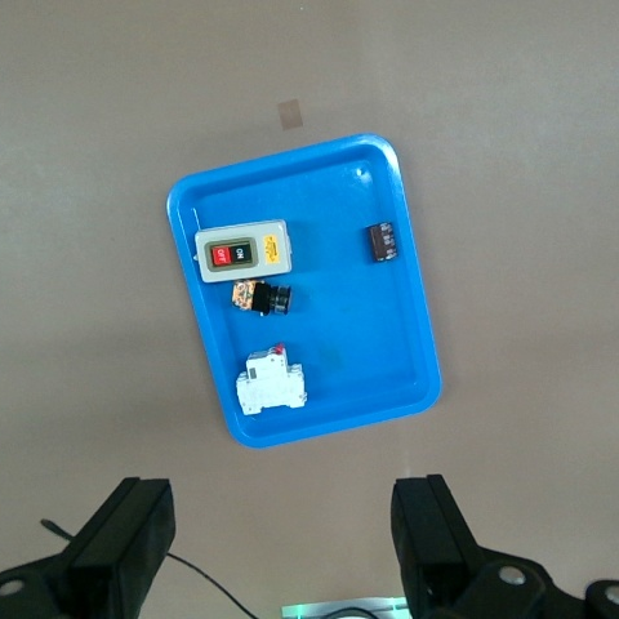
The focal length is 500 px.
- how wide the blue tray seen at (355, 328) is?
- 26.2cm
